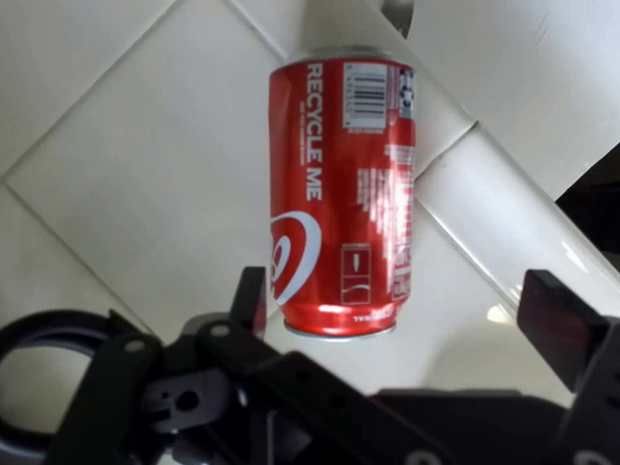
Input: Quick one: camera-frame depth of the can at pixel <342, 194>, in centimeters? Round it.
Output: 19 cm, roughly.
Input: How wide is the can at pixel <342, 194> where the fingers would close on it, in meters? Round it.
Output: Just about 0.06 m.
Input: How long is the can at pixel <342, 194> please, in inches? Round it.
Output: It's 4 in long.
